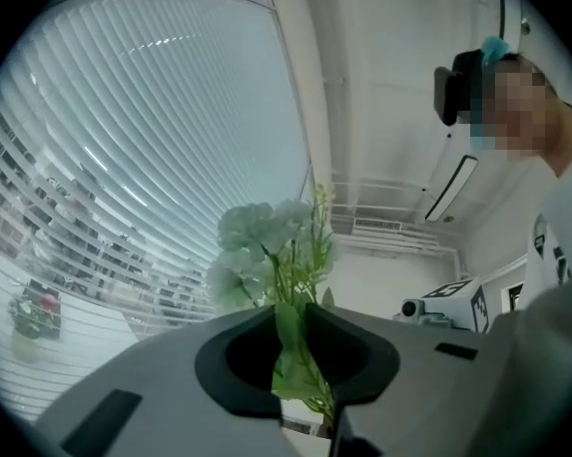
Need the closer of the point at (222, 111) and the point at (319, 130) to the camera.
The point at (222, 111)

Measure the point at (345, 211) to the point at (276, 158), straight line.
~9.7 ft

I need the actual distance from the point at (222, 111) to the point at (317, 133), not the on-screen one.
~4.5 ft

